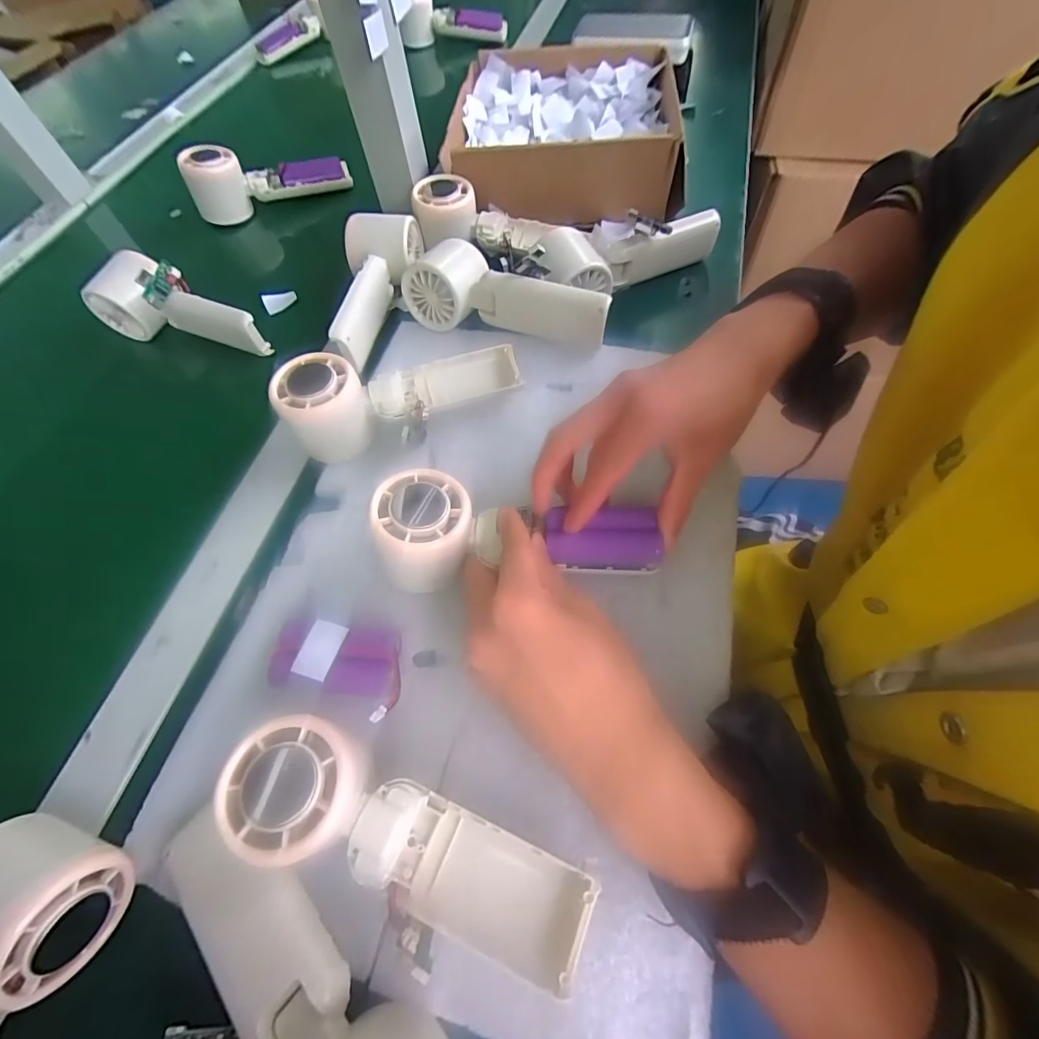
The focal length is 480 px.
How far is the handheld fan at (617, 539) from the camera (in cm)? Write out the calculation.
Edges: (371, 538), (653, 510)
Real span ≈ 16.7 cm
Span in the image = √((653 - 371)² + (538 - 510)²) = 283 px
Distance = focal length × real span / span in the image = 480 × 16.7 / 283 = 28.3 cm
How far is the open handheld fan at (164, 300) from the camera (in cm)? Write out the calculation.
Edges: (92, 277), (272, 354)
Real span ≈ 16.6 cm
Span in the image = √((272 - 92)² + (354 - 277)²) = 196 px
Distance = focal length × real span / span in the image = 480 × 16.6 / 196 = 40.7 cm
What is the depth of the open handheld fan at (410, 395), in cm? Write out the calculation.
Edges: (268, 394), (520, 382)
Real span ≈ 17.8 cm
Span in the image = √((520 - 268)² + (394 - 382)²) = 252 px
Distance = focal length × real span / span in the image = 480 × 17.8 / 252 = 33.9 cm
